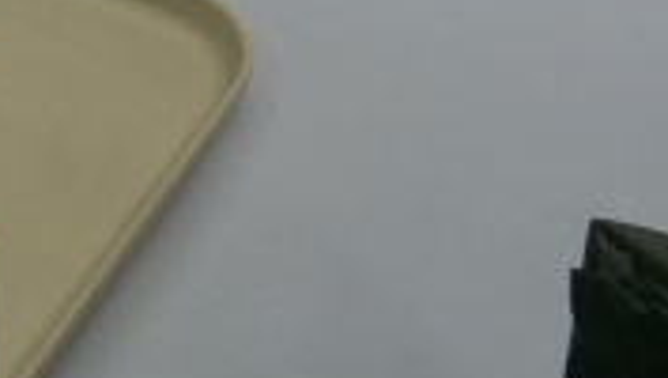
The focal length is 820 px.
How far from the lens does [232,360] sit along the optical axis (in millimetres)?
197

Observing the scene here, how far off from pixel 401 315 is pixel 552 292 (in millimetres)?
43

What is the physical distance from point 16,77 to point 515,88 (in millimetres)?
156

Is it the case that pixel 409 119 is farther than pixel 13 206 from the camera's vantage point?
Yes

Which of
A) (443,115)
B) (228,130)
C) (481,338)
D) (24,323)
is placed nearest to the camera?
(24,323)

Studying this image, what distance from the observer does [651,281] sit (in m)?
0.090

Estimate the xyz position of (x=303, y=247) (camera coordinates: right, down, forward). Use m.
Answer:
(-0.009, 0.016, 0.222)

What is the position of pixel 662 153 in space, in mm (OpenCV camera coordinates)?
(99, -11, 270)

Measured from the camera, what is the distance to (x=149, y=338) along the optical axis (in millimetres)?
195

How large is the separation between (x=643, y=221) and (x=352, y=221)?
0.279ft

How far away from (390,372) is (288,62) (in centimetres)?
10.8

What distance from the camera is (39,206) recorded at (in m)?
0.210

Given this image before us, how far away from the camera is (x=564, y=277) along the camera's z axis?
233 millimetres

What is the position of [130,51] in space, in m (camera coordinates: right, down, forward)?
(-0.063, -0.043, 0.249)

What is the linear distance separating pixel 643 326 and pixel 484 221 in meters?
0.151

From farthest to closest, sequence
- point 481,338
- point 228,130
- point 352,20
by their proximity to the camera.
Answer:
point 352,20, point 228,130, point 481,338

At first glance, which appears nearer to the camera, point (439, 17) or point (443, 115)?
point (443, 115)

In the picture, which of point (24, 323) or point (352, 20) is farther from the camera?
point (352, 20)

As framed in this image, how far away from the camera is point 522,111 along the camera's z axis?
0.270 metres

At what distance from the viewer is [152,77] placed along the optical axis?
0.800 feet

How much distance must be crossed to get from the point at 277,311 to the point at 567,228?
8.9 cm

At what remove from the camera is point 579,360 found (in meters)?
0.100

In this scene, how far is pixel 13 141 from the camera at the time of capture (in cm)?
22.0
